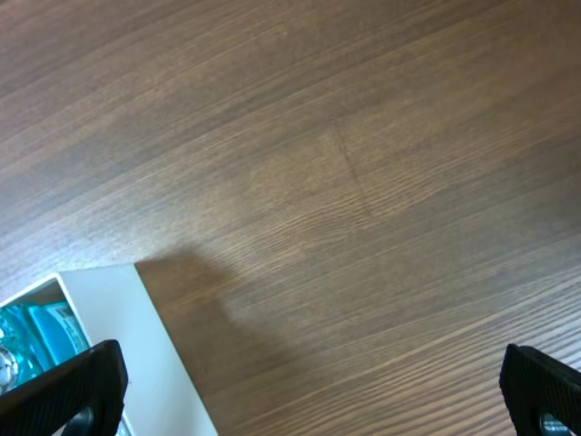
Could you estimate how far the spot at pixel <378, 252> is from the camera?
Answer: 36.1 centimetres
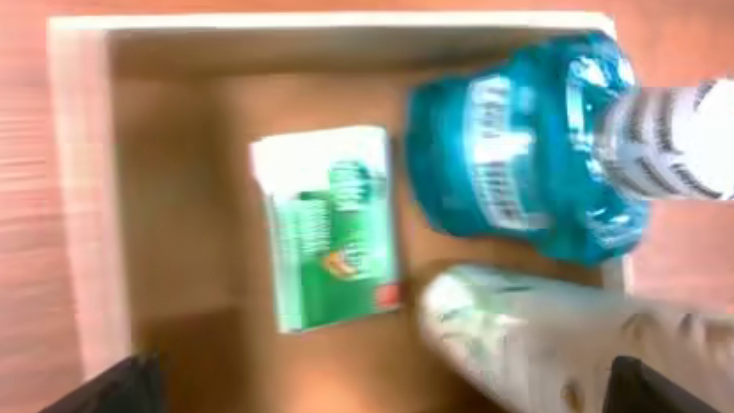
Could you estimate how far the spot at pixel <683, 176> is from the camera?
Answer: 14.0 centimetres
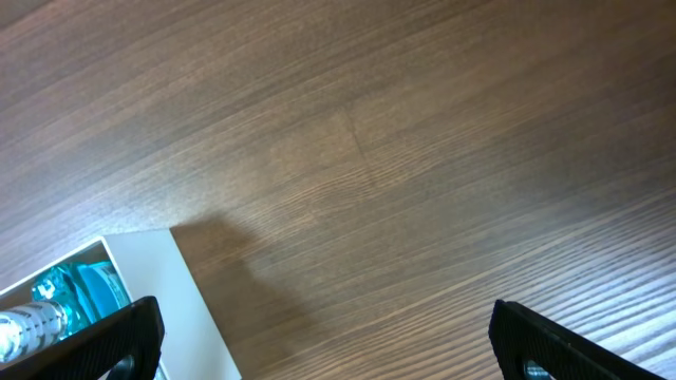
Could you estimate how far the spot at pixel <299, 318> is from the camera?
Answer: 36.9 centimetres
